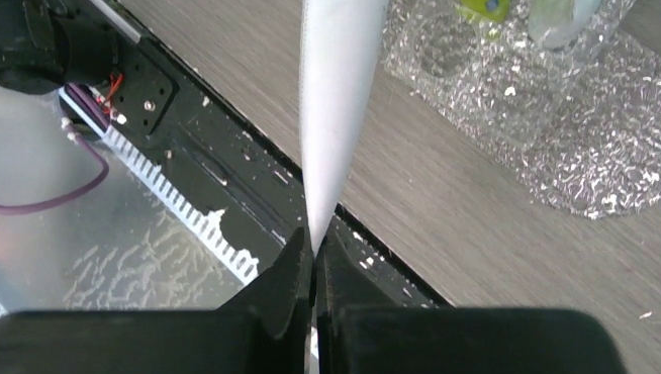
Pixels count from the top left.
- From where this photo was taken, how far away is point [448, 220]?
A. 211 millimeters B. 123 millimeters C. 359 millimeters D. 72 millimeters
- C.
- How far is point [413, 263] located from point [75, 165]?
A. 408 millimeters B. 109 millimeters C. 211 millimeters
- A.
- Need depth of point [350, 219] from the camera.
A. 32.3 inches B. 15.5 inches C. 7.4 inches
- B.
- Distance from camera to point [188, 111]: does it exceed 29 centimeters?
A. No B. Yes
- B.
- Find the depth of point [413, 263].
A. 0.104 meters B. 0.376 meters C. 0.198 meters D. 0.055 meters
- B.
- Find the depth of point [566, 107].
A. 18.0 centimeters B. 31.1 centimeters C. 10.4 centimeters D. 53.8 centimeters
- B.
